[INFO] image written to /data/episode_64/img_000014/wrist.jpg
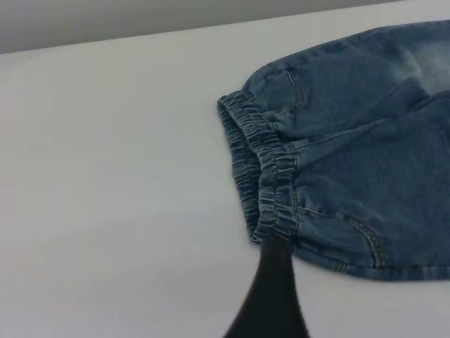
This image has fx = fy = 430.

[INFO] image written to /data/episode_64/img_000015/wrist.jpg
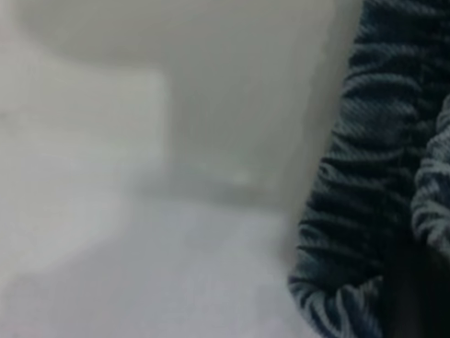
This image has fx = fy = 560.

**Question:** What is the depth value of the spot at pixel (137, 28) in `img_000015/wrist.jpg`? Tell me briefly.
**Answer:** Estimated at 0.130 metres.

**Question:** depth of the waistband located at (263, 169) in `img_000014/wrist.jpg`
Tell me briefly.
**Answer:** Approximately 0.508 metres.

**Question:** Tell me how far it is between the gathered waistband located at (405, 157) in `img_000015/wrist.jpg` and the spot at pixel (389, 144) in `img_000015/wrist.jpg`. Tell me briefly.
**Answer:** Around 0.005 metres, point to point.

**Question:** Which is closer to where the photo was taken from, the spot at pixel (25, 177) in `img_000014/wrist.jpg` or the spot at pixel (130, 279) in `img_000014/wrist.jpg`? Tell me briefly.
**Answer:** the spot at pixel (130, 279) in `img_000014/wrist.jpg`

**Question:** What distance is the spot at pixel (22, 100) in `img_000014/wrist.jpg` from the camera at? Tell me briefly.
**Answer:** Depth: 0.630 metres.

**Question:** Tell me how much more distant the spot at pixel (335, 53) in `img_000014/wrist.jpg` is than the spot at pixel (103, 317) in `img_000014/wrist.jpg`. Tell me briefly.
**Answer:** Around 0.213 metres, I think.

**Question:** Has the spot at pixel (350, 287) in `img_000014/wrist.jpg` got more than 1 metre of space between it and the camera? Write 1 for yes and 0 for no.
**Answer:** 0

